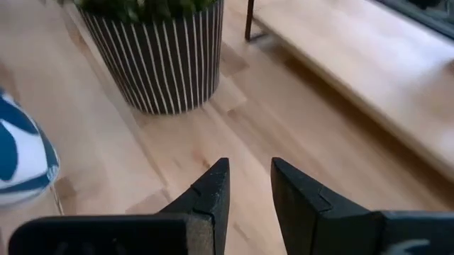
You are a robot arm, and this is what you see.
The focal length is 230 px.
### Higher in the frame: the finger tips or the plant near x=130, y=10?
the plant near x=130, y=10

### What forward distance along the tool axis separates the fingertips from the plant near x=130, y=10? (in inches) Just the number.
3.5

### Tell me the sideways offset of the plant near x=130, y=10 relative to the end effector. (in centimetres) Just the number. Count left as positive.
+8.5

